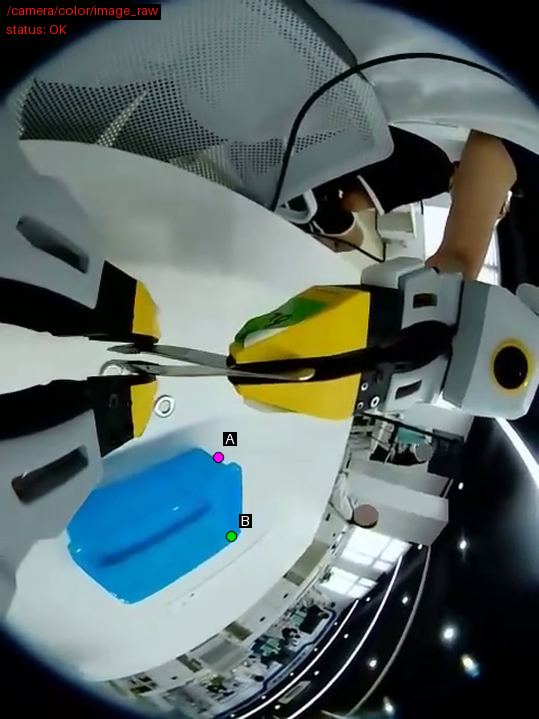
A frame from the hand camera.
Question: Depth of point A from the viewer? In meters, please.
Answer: 0.252 meters, roughly.

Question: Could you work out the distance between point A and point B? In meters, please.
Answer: I get 0.099 meters.

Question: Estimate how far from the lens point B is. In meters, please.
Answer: 0.219 meters or so.

